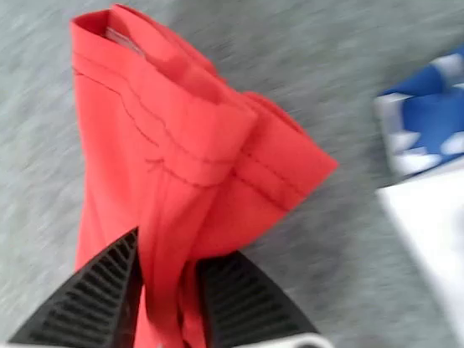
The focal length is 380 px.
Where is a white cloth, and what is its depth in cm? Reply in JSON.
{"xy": [430, 224], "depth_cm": 16.8}
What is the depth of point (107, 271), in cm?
10.4
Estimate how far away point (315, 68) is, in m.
0.19
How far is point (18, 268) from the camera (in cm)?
27.0
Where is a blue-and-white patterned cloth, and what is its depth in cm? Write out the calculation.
Pixel: (426, 116)
Opposite edges: (418, 71), (440, 164)
Apparent size = √((440 − 418)² + (164 − 71)²) = 96 px
True size ≈ 4.4 cm
Depth = focal length × true size ÷ apparent size = 380 × 4.4 ÷ 96 = 17.4 cm
